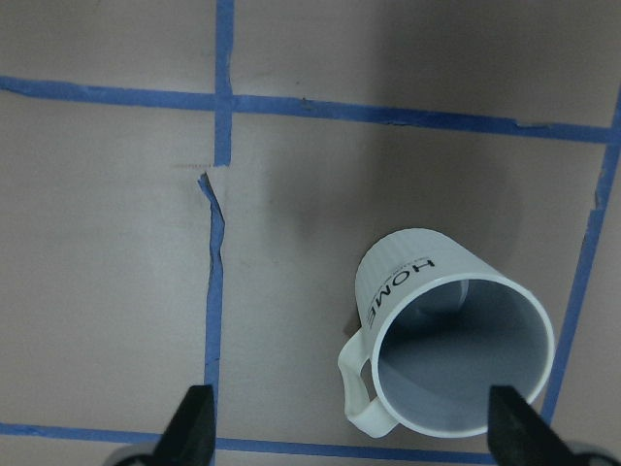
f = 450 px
Input: Give me the depth of the surface at (241,227). [mm] Roughly is fine.
Output: 282 millimeters.
Input: How distant is the surface at (111,341) from the surface at (387,202), in mm? Roughly is fine.
Output: 203 millimeters.
Input: how far away is the surface at (506,416) from the camera in this shot
[mm] Roughly is fine.
Output: 131 millimeters.
Input: Which is farther away in this picture, the surface at (111,341) or the surface at (360,60)?
Output: The surface at (111,341).
Input: What's the straight distance from the surface at (506,416) over to the surface at (122,315), in mm? Roughly is fine.
Output: 244 millimeters.
Input: Could you estimate how far the surface at (122,315) is from the camera, in mm? Roughly is fine.
Output: 295 millimeters.
Input: Does the surface at (387,202) fall at a range of less than 400 millimeters from the camera?
Output: Yes.
